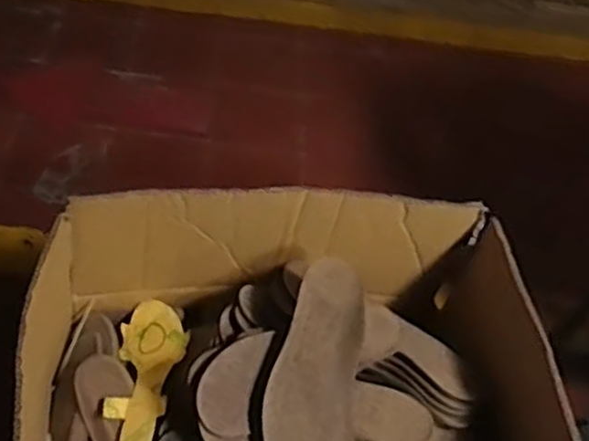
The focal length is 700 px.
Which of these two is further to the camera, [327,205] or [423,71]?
[423,71]

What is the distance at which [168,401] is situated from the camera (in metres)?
0.780

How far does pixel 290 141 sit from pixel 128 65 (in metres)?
0.444

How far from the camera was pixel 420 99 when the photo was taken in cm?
187.8

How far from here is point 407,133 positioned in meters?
1.878

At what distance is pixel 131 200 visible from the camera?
0.776m

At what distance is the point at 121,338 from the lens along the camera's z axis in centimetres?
90.9

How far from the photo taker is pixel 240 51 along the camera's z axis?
1.734 metres

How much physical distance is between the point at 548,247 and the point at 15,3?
5.135 ft

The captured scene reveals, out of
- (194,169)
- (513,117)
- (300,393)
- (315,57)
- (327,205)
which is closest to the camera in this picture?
(300,393)

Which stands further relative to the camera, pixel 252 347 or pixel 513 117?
pixel 513 117

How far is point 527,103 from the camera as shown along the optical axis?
1967 mm

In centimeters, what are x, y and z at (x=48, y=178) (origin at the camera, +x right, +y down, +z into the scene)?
(-48.2, -8.3, 131.2)

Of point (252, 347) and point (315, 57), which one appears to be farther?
point (315, 57)

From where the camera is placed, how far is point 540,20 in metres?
2.027

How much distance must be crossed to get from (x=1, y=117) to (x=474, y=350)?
3.391ft

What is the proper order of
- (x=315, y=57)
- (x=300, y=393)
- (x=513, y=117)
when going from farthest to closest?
1. (x=513, y=117)
2. (x=315, y=57)
3. (x=300, y=393)

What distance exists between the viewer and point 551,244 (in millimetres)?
2005

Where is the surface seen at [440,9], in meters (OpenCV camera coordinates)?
(0.391, -0.591, 2.038)

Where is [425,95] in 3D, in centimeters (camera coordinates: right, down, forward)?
(32.3, -32.4, 187.7)

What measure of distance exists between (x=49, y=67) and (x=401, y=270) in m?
1.064

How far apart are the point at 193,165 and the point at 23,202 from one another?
0.362 m

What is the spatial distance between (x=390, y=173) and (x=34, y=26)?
97.5 centimetres
